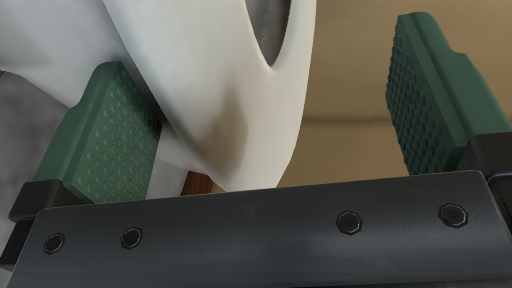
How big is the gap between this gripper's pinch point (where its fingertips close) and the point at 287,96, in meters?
0.160

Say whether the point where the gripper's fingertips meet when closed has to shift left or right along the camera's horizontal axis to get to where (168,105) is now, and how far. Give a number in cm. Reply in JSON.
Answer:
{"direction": "left", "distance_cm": 3.3}

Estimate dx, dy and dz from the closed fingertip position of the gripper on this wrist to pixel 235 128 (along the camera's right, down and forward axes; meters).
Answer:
(-0.011, 0.017, 0.029)

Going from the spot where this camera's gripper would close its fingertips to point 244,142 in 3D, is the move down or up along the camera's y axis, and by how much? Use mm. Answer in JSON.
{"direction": "down", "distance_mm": 24}

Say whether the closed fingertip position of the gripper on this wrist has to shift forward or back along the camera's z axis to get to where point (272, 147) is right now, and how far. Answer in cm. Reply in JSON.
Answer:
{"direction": "forward", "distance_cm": 10.7}

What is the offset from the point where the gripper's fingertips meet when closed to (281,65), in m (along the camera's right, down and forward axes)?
(0.021, -0.045, 0.169)

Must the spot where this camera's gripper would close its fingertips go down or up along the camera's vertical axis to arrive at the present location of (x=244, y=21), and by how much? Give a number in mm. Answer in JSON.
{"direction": "up", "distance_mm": 36}

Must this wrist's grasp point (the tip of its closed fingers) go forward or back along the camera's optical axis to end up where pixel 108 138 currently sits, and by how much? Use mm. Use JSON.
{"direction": "back", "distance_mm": 21}

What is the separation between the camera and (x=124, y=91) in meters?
0.122

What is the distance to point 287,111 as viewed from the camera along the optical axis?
288 mm

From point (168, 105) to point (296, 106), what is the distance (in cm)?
22.8

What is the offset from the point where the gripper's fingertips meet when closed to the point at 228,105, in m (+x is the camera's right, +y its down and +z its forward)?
(-0.014, 0.008, 0.019)

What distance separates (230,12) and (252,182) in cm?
9.5

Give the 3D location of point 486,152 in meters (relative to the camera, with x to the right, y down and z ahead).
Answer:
(0.048, 0.002, 0.071)

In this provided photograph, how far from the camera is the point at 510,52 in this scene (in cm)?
86.7

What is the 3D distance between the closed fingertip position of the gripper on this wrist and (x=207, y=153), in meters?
0.039

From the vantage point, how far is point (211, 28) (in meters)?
0.127

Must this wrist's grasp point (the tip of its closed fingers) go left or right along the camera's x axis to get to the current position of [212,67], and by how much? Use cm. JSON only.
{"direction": "left", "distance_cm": 1.8}

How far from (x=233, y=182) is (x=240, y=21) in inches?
3.13

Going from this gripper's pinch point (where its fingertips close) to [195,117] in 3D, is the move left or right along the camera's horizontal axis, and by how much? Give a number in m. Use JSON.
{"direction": "left", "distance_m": 0.024}
